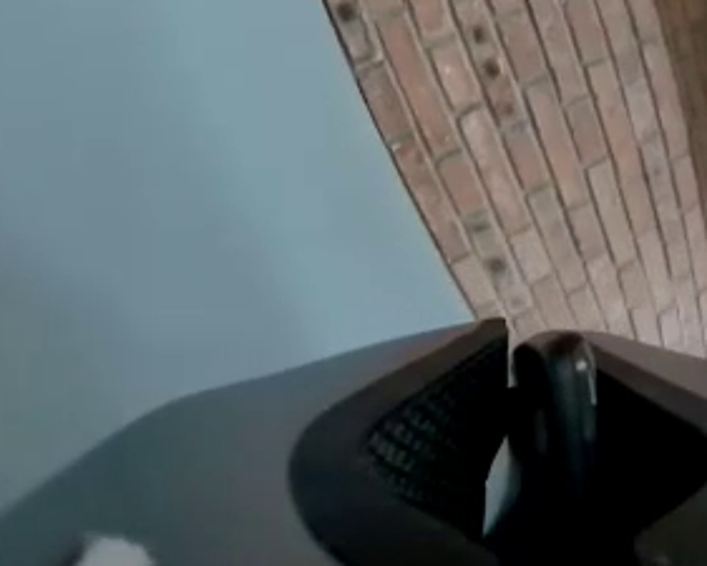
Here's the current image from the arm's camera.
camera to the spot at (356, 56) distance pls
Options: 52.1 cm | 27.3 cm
52.1 cm
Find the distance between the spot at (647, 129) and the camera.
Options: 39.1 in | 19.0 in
19.0 in
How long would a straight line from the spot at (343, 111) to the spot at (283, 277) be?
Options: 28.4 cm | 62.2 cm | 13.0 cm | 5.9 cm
28.4 cm
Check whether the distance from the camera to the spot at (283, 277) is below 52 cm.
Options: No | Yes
Yes
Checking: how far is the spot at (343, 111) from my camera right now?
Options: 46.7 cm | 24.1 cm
46.7 cm
